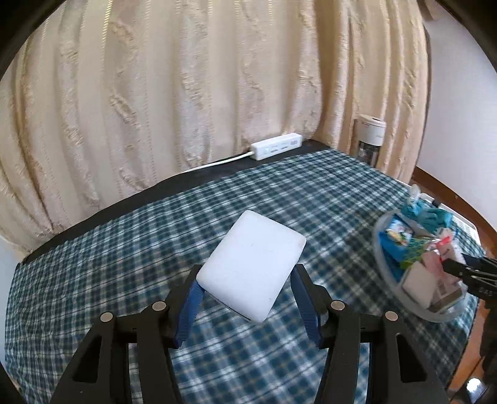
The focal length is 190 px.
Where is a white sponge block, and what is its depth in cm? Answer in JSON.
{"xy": [247, 269], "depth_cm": 10.1}
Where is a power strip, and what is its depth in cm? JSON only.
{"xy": [268, 148], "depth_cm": 52.1}
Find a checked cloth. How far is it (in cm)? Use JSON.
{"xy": [126, 263], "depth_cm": 27.5}
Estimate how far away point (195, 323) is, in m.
0.201
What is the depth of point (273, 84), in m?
0.434
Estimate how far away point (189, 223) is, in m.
0.341
